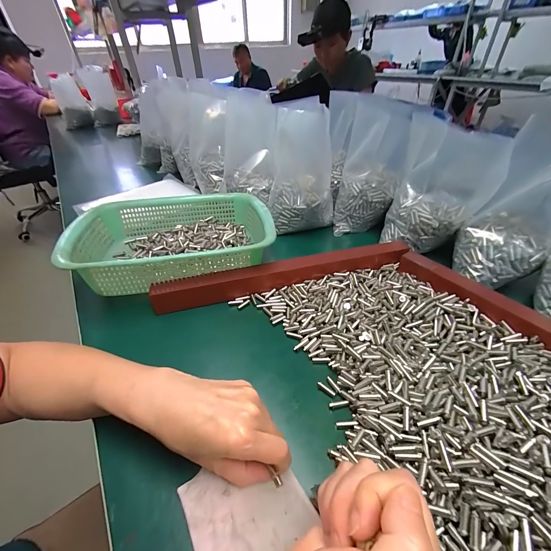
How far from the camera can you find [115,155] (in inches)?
49.08

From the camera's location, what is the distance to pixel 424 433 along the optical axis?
232 mm

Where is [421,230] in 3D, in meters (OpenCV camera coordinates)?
(0.239, -0.073, 0.438)

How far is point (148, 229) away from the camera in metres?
0.517

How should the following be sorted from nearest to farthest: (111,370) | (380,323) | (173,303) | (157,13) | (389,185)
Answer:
1. (111,370)
2. (380,323)
3. (173,303)
4. (389,185)
5. (157,13)

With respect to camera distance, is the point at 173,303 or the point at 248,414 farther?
the point at 173,303

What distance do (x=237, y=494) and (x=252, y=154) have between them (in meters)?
0.549

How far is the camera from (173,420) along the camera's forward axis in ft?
0.658

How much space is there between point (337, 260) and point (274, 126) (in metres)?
0.294

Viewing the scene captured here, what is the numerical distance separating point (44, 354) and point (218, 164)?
1.683 ft

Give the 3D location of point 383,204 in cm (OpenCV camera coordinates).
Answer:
(20.3, -13.3, 50.1)

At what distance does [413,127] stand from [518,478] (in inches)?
17.57

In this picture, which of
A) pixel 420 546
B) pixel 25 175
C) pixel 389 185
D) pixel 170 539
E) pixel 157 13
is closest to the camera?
pixel 420 546

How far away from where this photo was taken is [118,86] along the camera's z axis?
1.483m

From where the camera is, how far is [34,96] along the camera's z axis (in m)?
1.600

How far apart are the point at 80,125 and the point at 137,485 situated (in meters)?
1.601

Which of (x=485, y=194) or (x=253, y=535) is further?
(x=485, y=194)

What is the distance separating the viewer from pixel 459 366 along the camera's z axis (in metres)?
0.288

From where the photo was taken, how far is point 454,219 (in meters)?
0.408

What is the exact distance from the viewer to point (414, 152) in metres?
0.429

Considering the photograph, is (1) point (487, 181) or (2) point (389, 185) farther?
(2) point (389, 185)

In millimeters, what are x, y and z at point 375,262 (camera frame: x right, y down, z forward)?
(164, -22, 435)

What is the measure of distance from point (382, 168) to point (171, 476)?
22.32 inches
